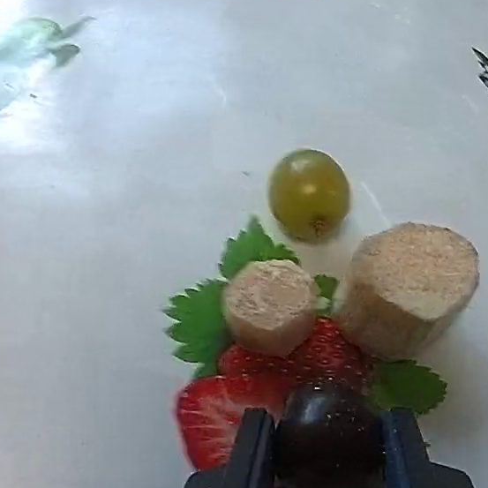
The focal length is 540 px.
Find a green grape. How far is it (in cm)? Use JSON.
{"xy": [306, 181], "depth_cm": 16.0}
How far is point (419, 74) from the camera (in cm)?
24.0
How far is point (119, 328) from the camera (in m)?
0.15
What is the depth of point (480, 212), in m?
0.20
